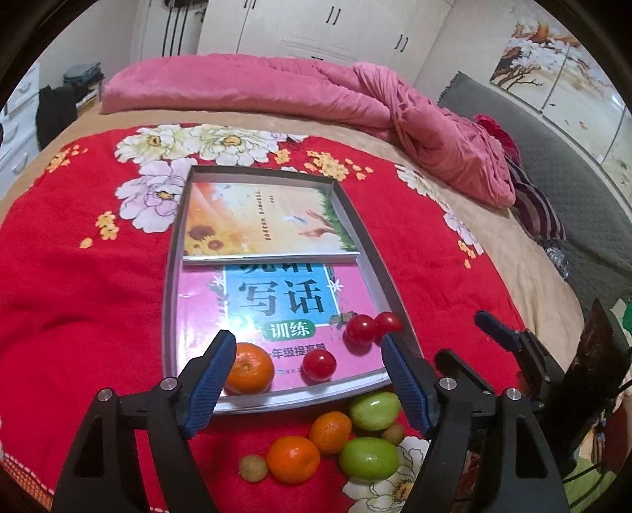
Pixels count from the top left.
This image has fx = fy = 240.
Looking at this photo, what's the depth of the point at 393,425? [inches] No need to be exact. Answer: About 7 in
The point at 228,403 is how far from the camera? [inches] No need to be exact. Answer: About 6 in
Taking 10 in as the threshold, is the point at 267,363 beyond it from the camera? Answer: No
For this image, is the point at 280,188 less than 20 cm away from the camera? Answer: No
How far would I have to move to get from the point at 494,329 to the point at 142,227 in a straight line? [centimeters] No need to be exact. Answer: About 39 cm
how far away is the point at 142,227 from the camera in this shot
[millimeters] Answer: About 229 mm
